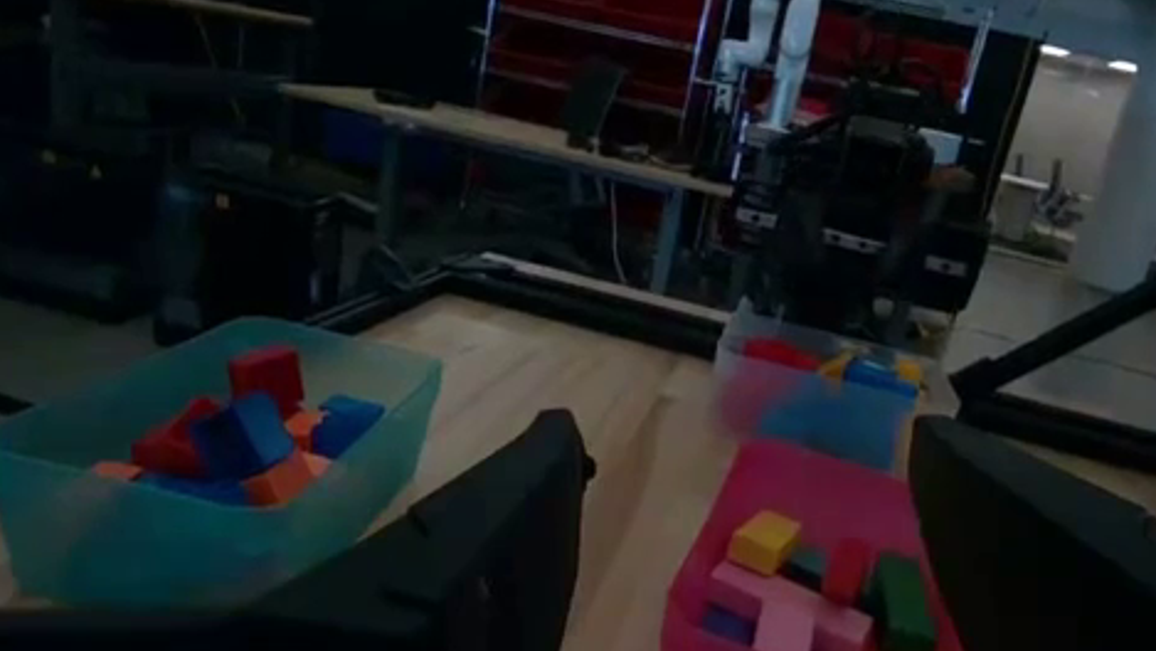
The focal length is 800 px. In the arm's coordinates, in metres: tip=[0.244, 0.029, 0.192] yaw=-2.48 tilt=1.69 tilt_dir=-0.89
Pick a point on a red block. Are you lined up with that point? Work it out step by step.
Red block: at (264, 371)
Going straight down, the gripper lands: below the image
Error right in the image ≈ -0.217 m
Error up in the image ≈ 0.309 m
Image right, in the arm's axes = (cos(yaw), sin(yaw)) = (cos(-2.48), sin(-2.48)) = (-0.789, -0.614)
Image up, in the arm's axes = (-sin(yaw), cos(yaw)) = (0.614, -0.789)
Move = error right × image right + error up × image up = -0.217 × (-0.789, -0.614) + 0.309 × (0.614, -0.789) = (0.361, -0.111) m
Goal = tip + move = (0.244, 0.029) + (0.361, -0.111) = (0.605, -0.082) m
Length of the move = √(0.361² + (-0.111)²) = 0.378 m
Lined up (within 0.02 m)? 0.378 ≥ 0.02, so no
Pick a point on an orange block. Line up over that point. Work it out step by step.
Orange block: at (314, 417)
Going straight down, the gripper lands: below the image
Error right in the image ≈ -0.186 m
Error up in the image ≈ 0.307 m
Image right, in the arm's axes = (cos(yaw), sin(yaw)) = (cos(-2.48), sin(-2.48)) = (-0.789, -0.614)
Image up, in the arm's axes = (-sin(yaw), cos(yaw)) = (0.614, -0.789)
Move = error right × image right + error up × image up = -0.186 × (-0.789, -0.614) + 0.307 × (0.614, -0.789) = (0.335, -0.128) m
Goal = tip + move = (0.244, 0.029) + (0.335, -0.128) = (0.579, -0.099) m
Length of the move = √(0.335² + (-0.128)²) = 0.359 m
Lined up before moving (within 0.02 m)? 0.359 ≥ 0.02, so no
